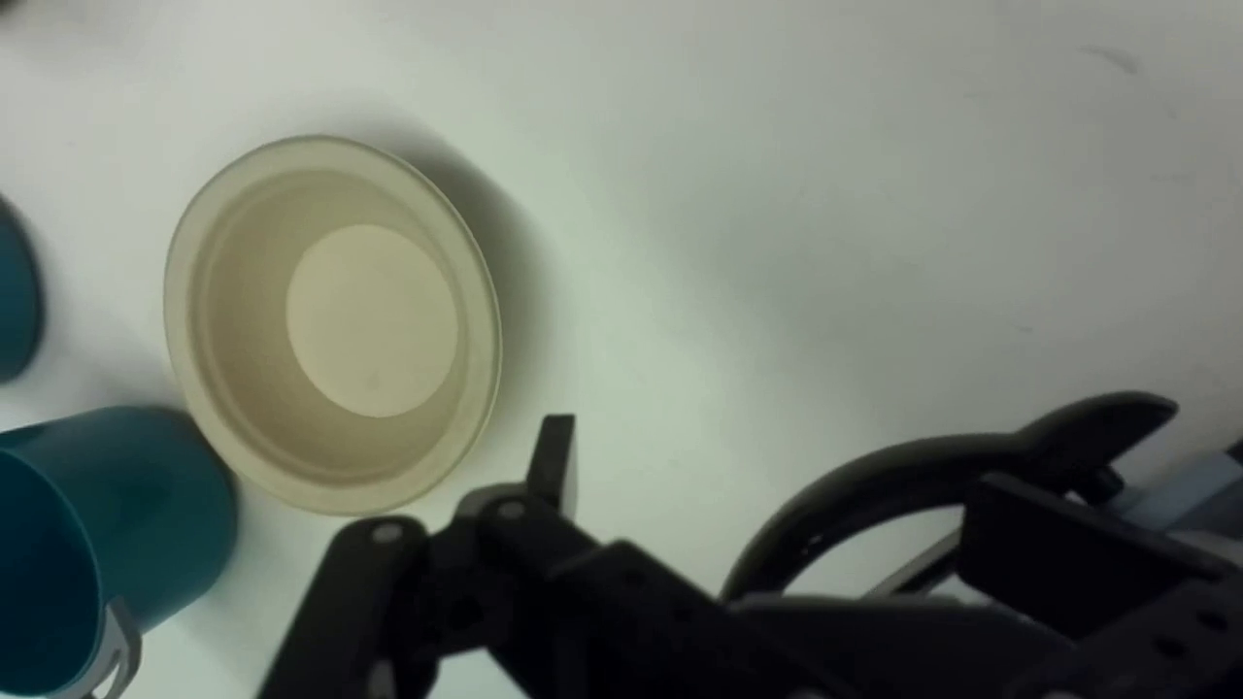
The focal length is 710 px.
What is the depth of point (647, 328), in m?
0.300
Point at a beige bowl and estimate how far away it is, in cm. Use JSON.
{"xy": [334, 318], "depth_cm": 33.5}
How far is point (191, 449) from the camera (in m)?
0.351
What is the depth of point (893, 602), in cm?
9.8
